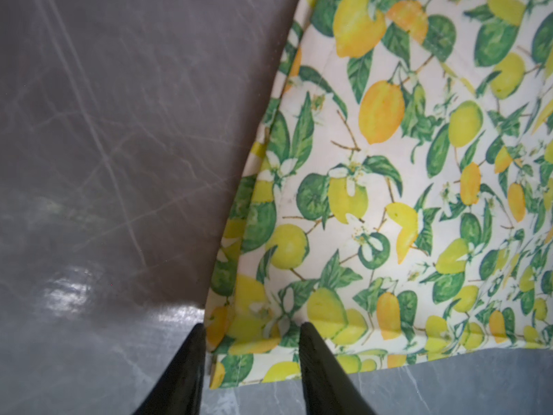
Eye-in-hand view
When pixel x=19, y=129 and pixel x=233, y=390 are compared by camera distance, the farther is pixel x=233, y=390.
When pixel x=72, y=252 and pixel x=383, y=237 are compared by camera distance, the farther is pixel x=383, y=237.
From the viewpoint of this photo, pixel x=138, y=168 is 8 cm away.
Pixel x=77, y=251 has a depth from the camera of 8 cm.
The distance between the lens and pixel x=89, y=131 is 8 cm.
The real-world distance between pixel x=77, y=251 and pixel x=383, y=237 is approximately 14 cm.
